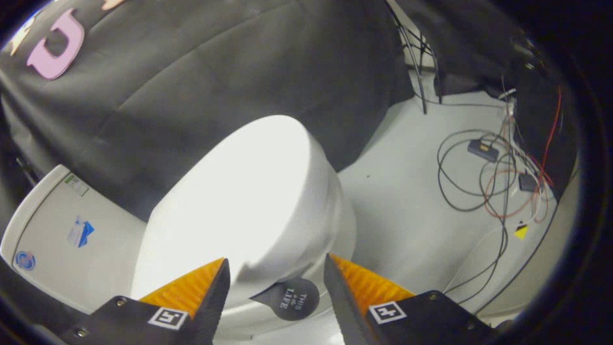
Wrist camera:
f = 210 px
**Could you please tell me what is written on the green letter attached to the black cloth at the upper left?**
The letter is pink, not green; it looks like a U.

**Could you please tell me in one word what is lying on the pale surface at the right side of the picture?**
Cables

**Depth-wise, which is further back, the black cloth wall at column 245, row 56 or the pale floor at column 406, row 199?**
pale floor

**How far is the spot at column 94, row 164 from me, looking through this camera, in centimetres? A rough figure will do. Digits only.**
51

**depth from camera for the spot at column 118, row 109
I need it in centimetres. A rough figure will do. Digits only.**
46

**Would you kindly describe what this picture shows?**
A gripper with two orange-padded fingers reaches toward a large white rounded object on a pale surface, with a black cloth backdrop behind it and tangled cables to the right.

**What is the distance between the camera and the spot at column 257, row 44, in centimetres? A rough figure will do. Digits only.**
51

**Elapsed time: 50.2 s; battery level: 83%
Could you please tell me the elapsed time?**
50.2 s

